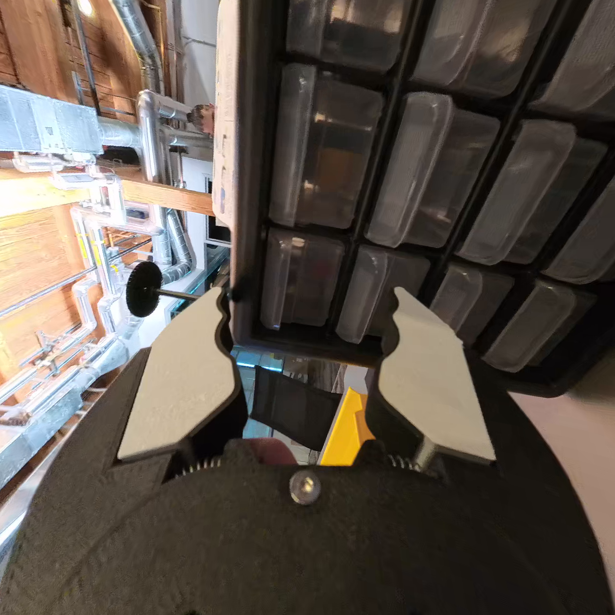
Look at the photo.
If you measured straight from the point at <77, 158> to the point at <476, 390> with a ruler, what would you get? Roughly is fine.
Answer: roughly 2.9 m
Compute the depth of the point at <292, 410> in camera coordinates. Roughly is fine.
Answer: It's 1.3 m away.
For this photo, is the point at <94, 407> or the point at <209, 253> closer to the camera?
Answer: The point at <94, 407> is closer to the camera.
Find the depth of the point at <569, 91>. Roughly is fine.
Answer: Approximately 0.1 m.
